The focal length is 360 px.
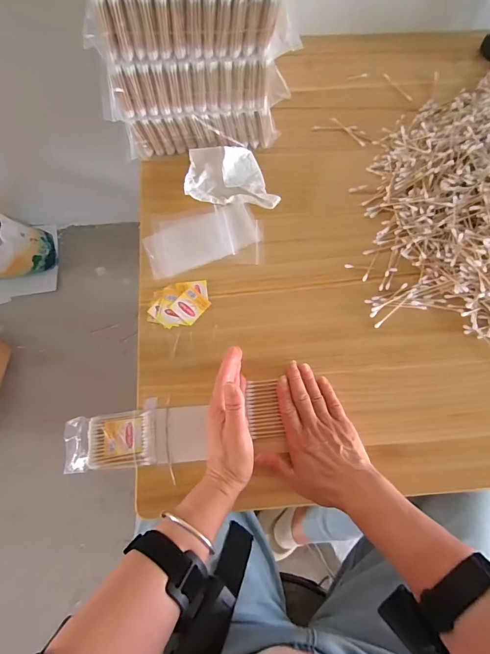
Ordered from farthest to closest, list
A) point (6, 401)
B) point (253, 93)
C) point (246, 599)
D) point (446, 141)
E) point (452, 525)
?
1. point (6, 401)
2. point (446, 141)
3. point (253, 93)
4. point (452, 525)
5. point (246, 599)

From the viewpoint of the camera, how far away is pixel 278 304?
51.7 cm

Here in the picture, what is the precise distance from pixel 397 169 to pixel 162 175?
38.3cm

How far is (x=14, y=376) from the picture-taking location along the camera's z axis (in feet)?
3.805

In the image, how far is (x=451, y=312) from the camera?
1.686 ft

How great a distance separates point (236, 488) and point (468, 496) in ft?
1.083

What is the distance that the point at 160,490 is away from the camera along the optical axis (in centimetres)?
43.4

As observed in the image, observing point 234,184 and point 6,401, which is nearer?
point 234,184

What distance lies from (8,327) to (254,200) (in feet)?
3.573

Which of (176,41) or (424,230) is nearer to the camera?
(176,41)

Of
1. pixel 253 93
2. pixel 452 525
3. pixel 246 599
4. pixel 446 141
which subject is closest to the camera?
pixel 246 599

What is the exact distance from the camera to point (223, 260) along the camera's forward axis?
0.521m

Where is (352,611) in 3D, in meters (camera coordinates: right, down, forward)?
(0.128, 0.338, 0.427)

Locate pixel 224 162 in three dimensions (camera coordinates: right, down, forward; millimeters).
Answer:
(-33, -260, 565)

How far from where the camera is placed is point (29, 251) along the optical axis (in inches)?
45.87

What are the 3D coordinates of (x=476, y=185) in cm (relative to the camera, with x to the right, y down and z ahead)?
(34.1, -20.9, 53.0)

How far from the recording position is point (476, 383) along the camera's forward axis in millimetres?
484

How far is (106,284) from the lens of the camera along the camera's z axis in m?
1.261

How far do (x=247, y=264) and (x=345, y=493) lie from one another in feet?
1.052

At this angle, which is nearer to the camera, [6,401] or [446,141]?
[446,141]

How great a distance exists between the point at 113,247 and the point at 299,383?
104.9 cm

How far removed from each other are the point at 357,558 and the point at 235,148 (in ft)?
2.068

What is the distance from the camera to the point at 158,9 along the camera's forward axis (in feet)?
1.297
